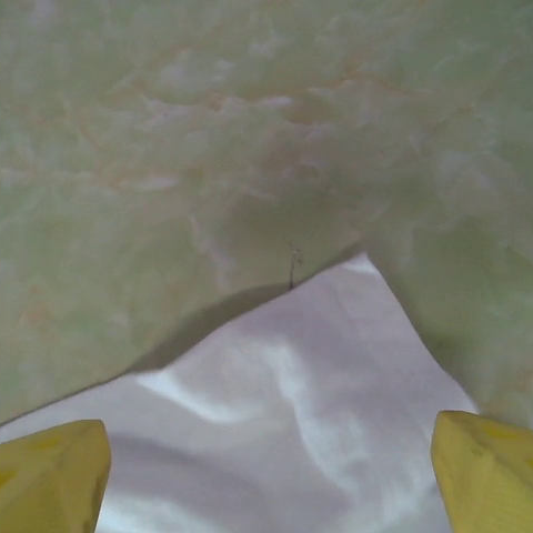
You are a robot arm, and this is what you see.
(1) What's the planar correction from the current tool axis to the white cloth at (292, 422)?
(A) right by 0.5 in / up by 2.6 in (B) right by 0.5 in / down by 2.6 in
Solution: (B) right by 0.5 in / down by 2.6 in
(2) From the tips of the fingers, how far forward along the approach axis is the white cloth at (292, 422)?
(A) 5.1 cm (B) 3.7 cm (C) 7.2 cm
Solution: (C) 7.2 cm
